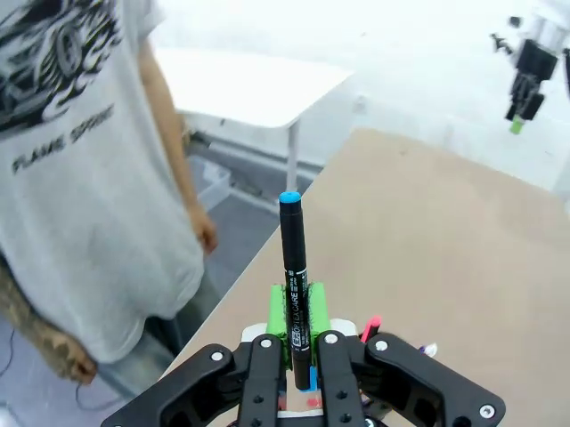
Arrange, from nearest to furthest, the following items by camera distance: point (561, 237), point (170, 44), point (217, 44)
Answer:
point (561, 237)
point (217, 44)
point (170, 44)

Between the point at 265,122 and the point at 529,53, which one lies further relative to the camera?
the point at 265,122

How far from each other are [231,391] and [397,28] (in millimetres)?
1698

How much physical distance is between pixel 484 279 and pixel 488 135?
1.361 m

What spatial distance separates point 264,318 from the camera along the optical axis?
0.406 metres

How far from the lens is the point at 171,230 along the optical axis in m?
0.484

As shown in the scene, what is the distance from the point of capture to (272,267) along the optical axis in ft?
1.543

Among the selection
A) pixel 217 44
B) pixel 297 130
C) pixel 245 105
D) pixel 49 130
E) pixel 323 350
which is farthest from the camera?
pixel 217 44

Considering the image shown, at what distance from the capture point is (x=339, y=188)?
1.988ft

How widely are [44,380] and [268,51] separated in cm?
215.3

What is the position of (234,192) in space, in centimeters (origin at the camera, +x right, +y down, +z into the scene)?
(-30.9, -15.6, 198.3)

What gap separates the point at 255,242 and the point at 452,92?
1303 millimetres

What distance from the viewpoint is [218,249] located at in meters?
1.650

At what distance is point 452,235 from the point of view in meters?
0.513

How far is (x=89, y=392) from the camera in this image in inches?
41.93

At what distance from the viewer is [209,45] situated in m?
1.920

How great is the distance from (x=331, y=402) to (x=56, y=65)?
0.356 m

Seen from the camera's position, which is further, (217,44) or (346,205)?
(217,44)

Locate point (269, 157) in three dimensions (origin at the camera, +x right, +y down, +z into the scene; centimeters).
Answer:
(-10.5, -41.9, 223.5)

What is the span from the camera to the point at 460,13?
3.718 feet

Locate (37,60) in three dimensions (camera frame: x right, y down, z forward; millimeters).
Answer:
(-240, -152, 220)

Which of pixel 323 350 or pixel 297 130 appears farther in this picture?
pixel 297 130

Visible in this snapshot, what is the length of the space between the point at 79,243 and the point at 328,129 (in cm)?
177.1
